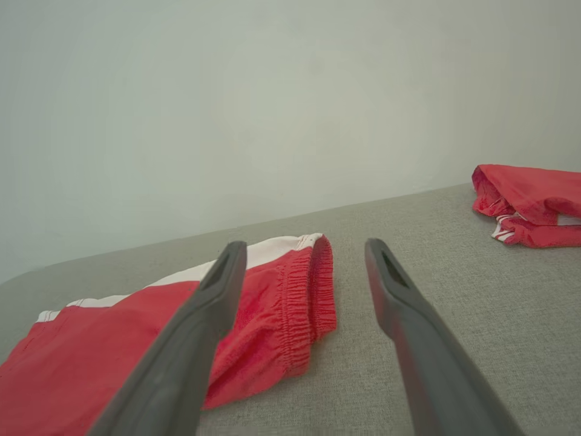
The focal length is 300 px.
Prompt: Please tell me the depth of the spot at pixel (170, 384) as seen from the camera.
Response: 0.060 metres

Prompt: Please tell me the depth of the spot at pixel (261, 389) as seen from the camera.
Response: 0.195 metres

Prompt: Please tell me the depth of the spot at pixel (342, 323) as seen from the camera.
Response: 0.239 metres

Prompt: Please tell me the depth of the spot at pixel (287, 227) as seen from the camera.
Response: 0.440 metres

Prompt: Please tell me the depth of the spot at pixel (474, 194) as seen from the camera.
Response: 0.403 metres

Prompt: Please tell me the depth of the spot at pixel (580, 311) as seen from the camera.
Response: 0.190 metres

